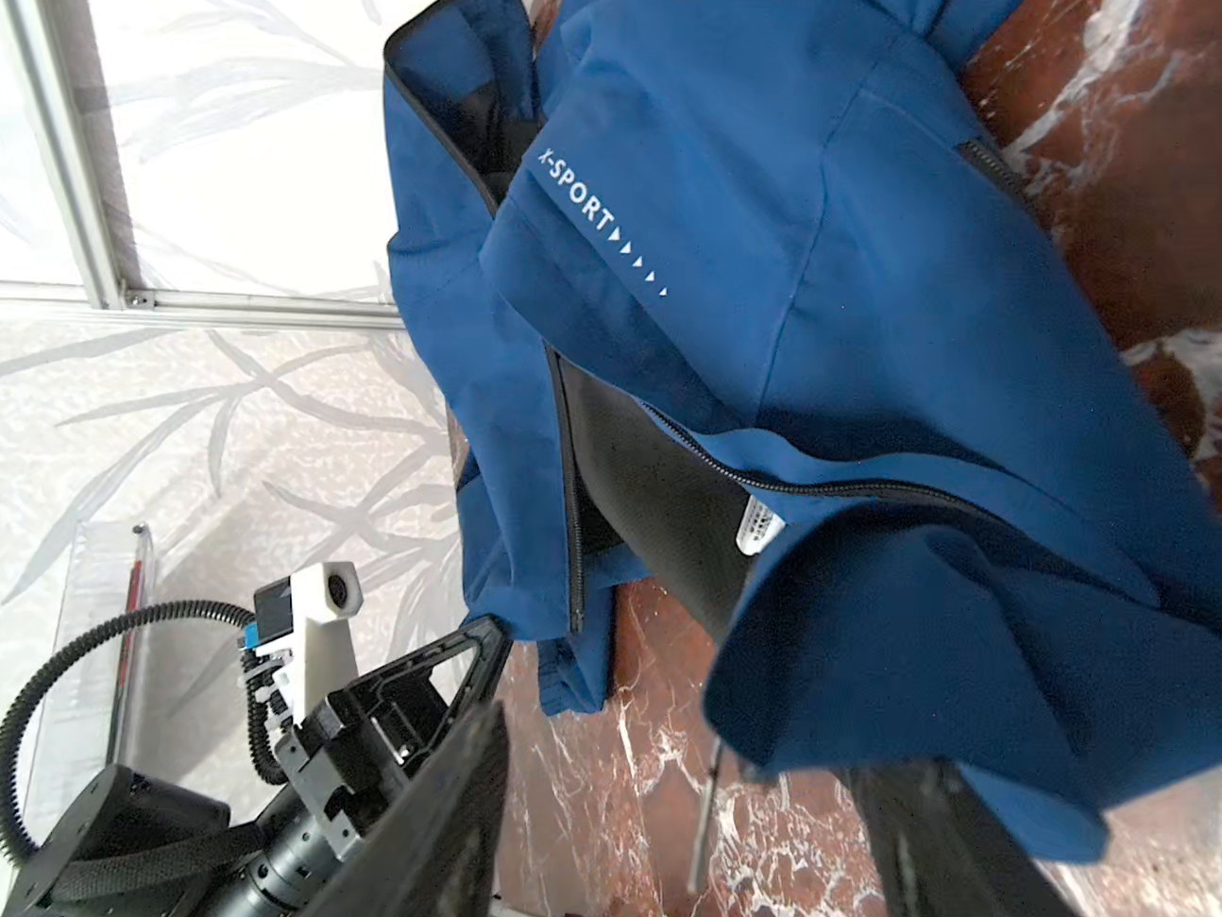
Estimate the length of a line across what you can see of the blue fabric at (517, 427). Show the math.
Actual size ≈ 53.8 cm
Opposite edges: (429, 11), (578, 710)
Size in the image = √((578 - 429)² + (710 - 11)²) = 715 px
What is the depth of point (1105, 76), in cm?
18.8
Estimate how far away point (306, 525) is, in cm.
82.2
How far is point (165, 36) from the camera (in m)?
0.587
